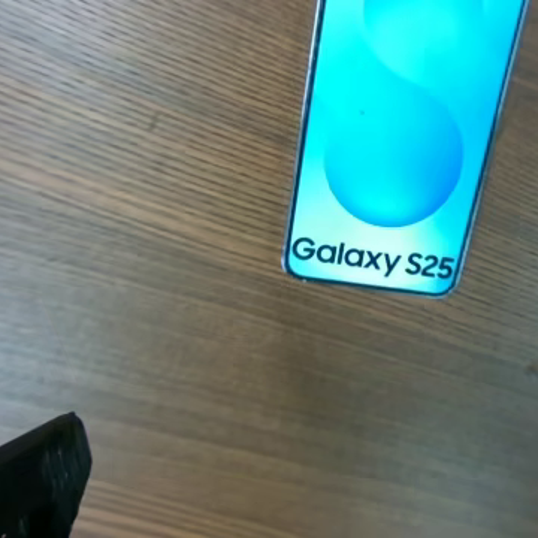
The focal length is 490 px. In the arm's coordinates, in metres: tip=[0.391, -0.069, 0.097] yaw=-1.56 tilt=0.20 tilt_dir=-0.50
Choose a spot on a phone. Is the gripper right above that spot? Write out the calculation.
Phone: pixel (413, 57)
Going straight down, the gripper lands at: (303, 285)
Gap right in the picture: about 0.038 m
Gap up in the picture: about 0.083 m
Picture right, in the arm's axes = (cos(yaw), sin(yaw)) = (cos(-1.56), sin(-1.56)) = (0.011, -1.000)
Picture up, in the arm's axes = (-sin(yaw), cos(yaw)) = (1.000, 0.011)
Move = gap right * picture right + gap up * picture up = 0.038 * (0.011, -1.000) + 0.083 * (1.000, 0.011) = (0.083, -0.037) m
Goal = tip + move = (0.391, -0.069) + (0.083, -0.037) = (0.474, -0.106) m
Length of the move = sqrt(0.083^2 + (-0.037)^2) = 0.091 m
Lined up (within 0.02 m)? 0.091 >= 0.02, so no
